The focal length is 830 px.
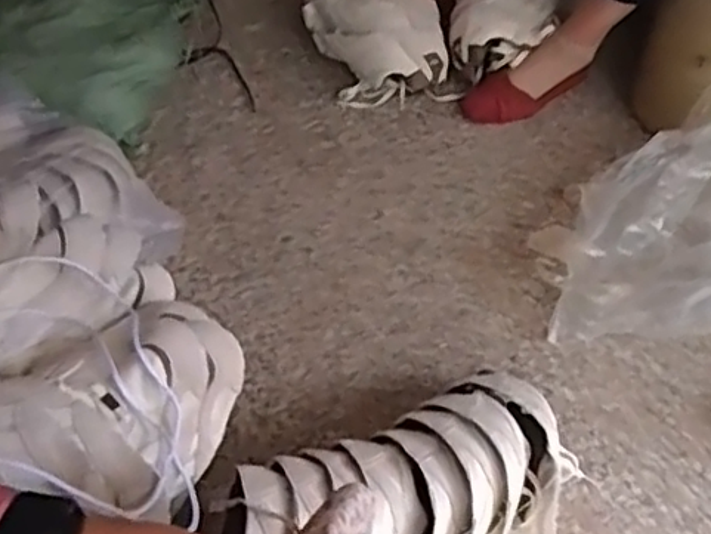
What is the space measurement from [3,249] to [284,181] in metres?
0.450

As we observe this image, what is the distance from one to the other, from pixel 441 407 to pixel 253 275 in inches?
12.90

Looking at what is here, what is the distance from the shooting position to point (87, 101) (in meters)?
1.035

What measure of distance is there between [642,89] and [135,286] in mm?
818

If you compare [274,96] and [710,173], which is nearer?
[710,173]

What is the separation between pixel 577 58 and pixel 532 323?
41.7 centimetres

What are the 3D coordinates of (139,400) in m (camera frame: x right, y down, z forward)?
(-0.179, 0.110, 0.703)

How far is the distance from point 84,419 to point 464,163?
2.216 ft

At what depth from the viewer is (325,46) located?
121.7cm

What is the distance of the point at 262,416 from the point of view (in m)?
0.929

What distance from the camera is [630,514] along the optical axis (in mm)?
869

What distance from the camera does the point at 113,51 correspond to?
1.068m

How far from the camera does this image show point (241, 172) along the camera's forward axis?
112.6 cm

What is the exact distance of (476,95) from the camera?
1.220 m

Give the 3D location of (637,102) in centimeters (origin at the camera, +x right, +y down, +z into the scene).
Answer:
(43.2, -25.1, 125.7)

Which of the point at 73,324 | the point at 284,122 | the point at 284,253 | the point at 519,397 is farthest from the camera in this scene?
the point at 284,122

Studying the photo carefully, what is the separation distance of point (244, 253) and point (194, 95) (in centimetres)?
28.0

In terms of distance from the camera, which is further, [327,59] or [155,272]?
[327,59]

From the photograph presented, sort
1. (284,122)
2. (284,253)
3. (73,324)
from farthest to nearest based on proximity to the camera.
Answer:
1. (284,122)
2. (284,253)
3. (73,324)

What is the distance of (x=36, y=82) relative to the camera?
3.331 ft

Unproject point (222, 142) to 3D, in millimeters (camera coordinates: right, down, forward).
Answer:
(-184, -172, 1153)

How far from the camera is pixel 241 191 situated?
1.109 m

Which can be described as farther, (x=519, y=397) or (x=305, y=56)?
(x=305, y=56)
